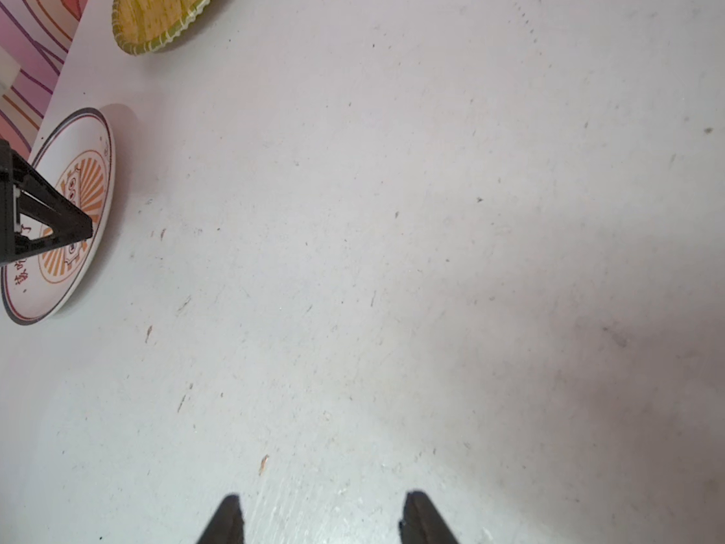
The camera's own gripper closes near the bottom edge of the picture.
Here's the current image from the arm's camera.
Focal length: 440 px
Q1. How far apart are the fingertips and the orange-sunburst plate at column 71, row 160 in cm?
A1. 40.9 cm

